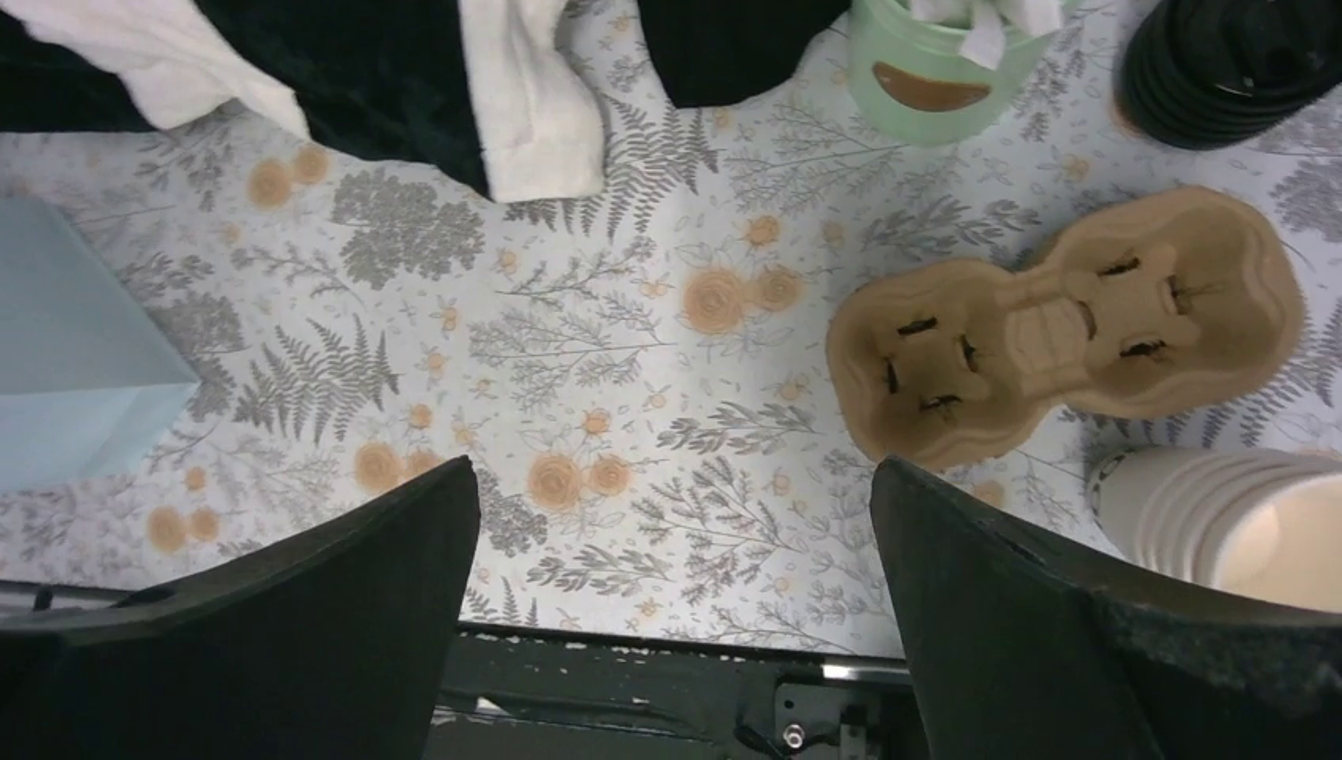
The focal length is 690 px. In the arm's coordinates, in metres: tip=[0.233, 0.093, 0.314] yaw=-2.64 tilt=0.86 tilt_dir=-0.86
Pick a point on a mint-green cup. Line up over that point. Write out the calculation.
Mint-green cup: at (929, 95)
Going straight down, the gripper lands at: (789, 396)
Offset right in the image: about 0.078 m
Offset up in the image: about 0.156 m
Image right, in the arm's axes = (cos(yaw), sin(yaw)) = (cos(-2.64), sin(-2.64)) = (-0.877, -0.481)
Image up, in the arm's axes = (-sin(yaw), cos(yaw)) = (0.481, -0.877)
Move = offset right * image right + offset up * image up = 0.078 * (-0.877, -0.481) + 0.156 * (0.481, -0.877) = (0.007, -0.174) m
Goal = tip + move = (0.233, 0.093) + (0.007, -0.174) = (0.240, -0.081) m
Length of the move = sqrt(0.007^2 + (-0.174)^2) = 0.174 m
Lined up before moving (within 0.02 m)? 0.174 >= 0.02, so no
